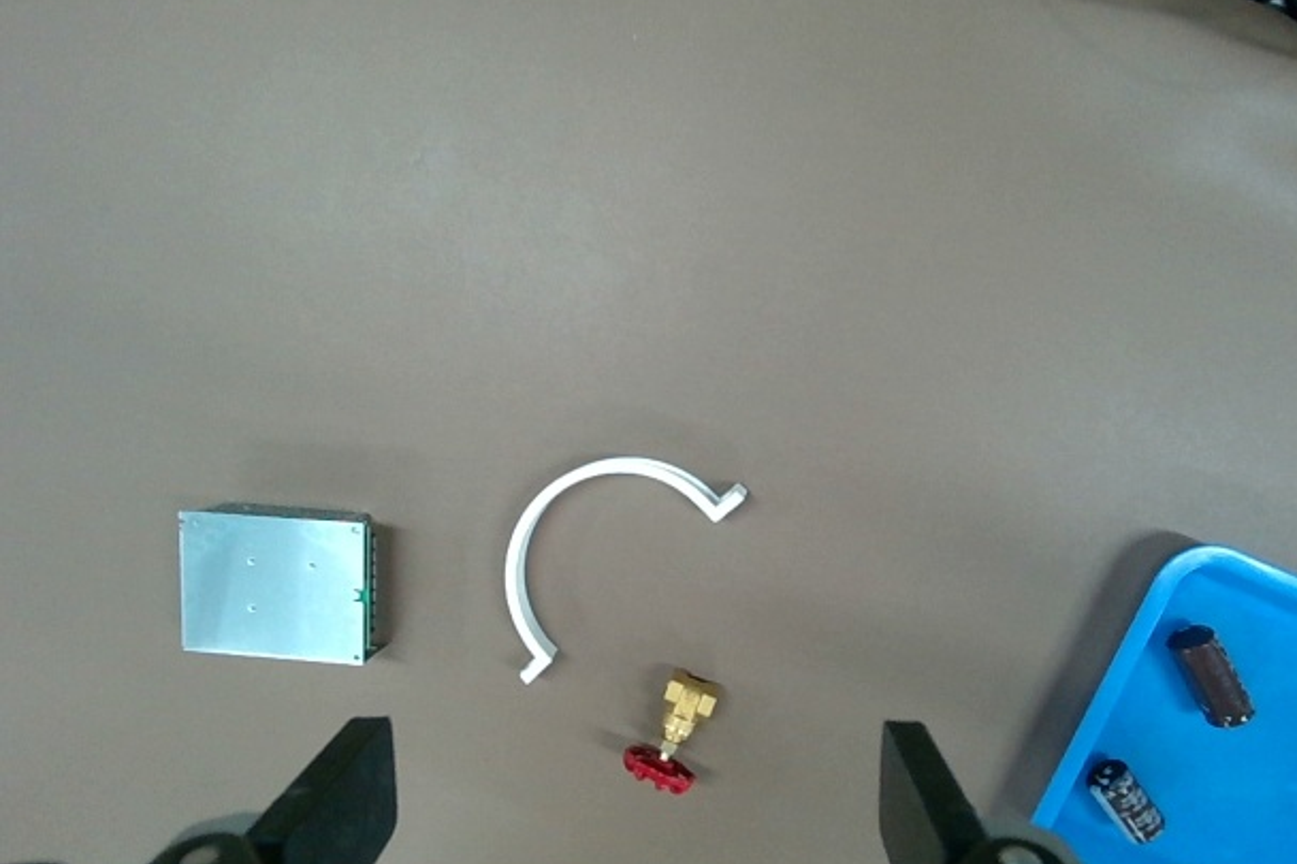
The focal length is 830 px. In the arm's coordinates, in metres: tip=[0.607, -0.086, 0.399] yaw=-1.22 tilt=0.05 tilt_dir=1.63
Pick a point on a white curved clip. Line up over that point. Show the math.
White curved clip: pixel (713, 506)
Where the gripper would land: (705, 504)
Gap right in the image ≈ 0.005 m
Gap up in the image ≈ -0.001 m
Image right, in the arm's axes = (cos(yaw), sin(yaw)) = (cos(-1.22), sin(-1.22)) = (0.344, -0.939)
Image up, in the arm's axes = (-sin(yaw), cos(yaw)) = (0.939, 0.344)
Move = gap right × image right + gap up × image up = 0.005 × (0.344, -0.939) + (-0.001) × (0.939, 0.344) = (0.001, -0.005) m
New position = tip + move = (0.607, -0.086) + (0.001, -0.005) = (0.608, -0.091) m
Length of the move = √(0.001² + (-0.005)²) = 0.005 m
Already lined up (within 0.02 m)? 0.005 < 0.02, so yes
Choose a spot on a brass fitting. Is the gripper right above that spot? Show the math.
Brass fitting: pixel (690, 698)
Where the gripper would land: (705, 504)
Gap right in the image ≈ -0.013 m
Gap up in the image ≈ -0.131 m
Image right, in the arm's axes = (cos(yaw), sin(yaw)) = (cos(-1.22), sin(-1.22)) = (0.344, -0.939)
Image up, in the arm's axes = (-sin(yaw), cos(yaw)) = (0.939, 0.344)
Move = gap right × image right + gap up × image up = -0.013 × (0.344, -0.939) + (-0.131) × (0.939, 0.344) = (-0.127, -0.033) m
New position = tip + move = (0.607, -0.086) + (-0.127, -0.033) = (0.480, -0.119) m
Length of the move = √((-0.127)² + (-0.033)²) = 0.131 m
Lined up (within 0.02 m)? 0.131 ≥ 0.02, so no
